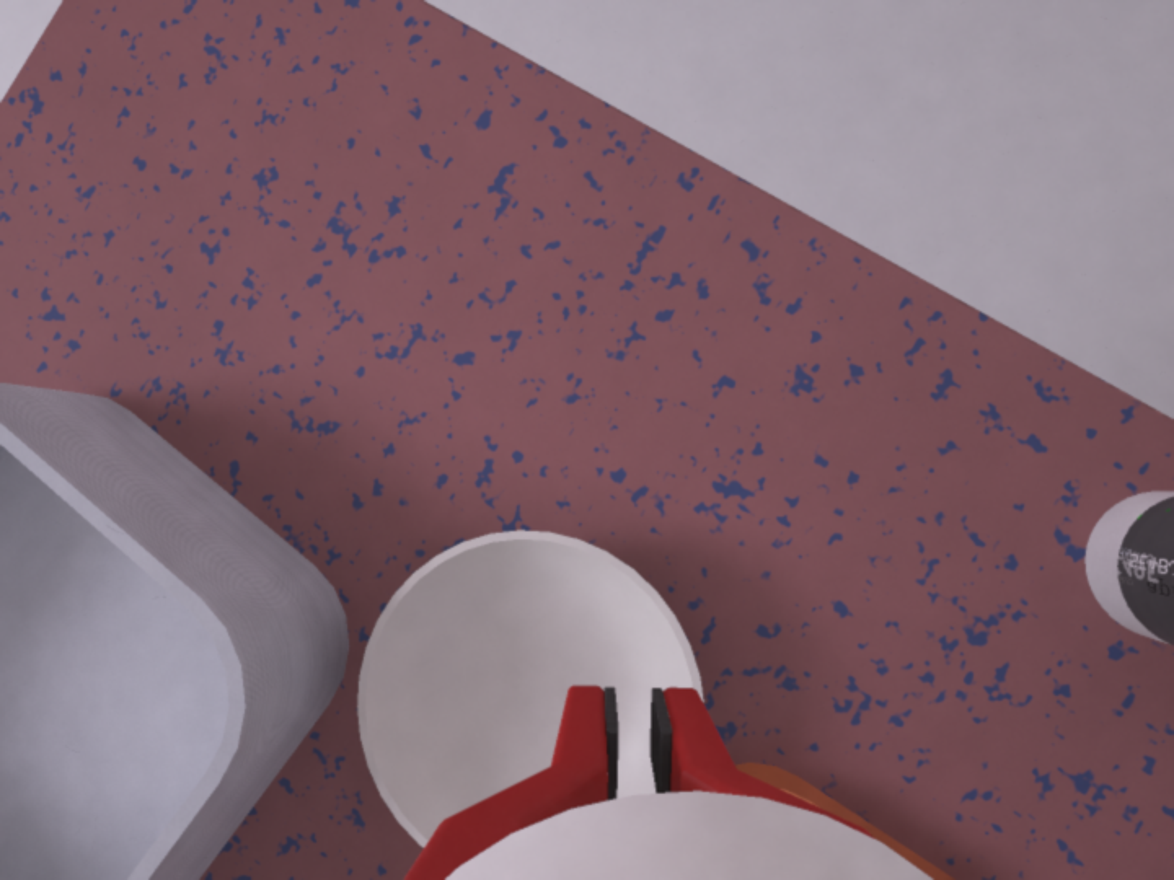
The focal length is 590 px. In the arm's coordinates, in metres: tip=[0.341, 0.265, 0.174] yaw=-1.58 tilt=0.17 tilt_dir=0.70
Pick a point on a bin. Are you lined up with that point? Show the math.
Bin: pixel (134, 654)
Going straight down, the gripper lands at: (641, 608)
Gap right in the image ≈ -0.214 m
Gap up in the image ≈ -0.032 m
Image right, in the arm's axes = (cos(yaw), sin(yaw)) = (cos(-1.58), sin(-1.58)) = (-0.009, -1.000)
Image up, in the arm's axes = (-sin(yaw), cos(yaw)) = (1.000, -0.009)
Move = gap right × image right + gap up × image up = -0.214 × (-0.009, -1.000) + (-0.032) × (1.000, -0.009) = (-0.030, 0.214) m
Target = tip + move = (0.341, 0.265) + (-0.030, 0.214) = (0.311, 0.479) m
Distance to move = √((-0.030)² + 0.214²) = 0.216 m
Lined up (within 0.02 m)? 0.216 ≥ 0.02, so no
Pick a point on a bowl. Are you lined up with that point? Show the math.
Bowl: pixel (509, 670)
Going straight down, the gripper lands at: (641, 608)
Gap right in the image ≈ -0.052 m
Gap up in the image ≈ -0.029 m
Image right, in the arm's axes = (cos(yaw), sin(yaw)) = (cos(-1.58), sin(-1.58)) = (-0.009, -1.000)
Image up, in the arm's axes = (-sin(yaw), cos(yaw)) = (1.000, -0.009)
Move = gap right × image right + gap up × image up = -0.052 × (-0.009, -1.000) + (-0.029) × (1.000, -0.009) = (-0.029, 0.052) m
Target = tip + move = (0.341, 0.265) + (-0.029, 0.052) = (0.312, 0.317) m
Distance to move = √((-0.029)² + 0.052²) = 0.060 m
Lined up (within 0.02 m)? 0.060 ≥ 0.02, so no
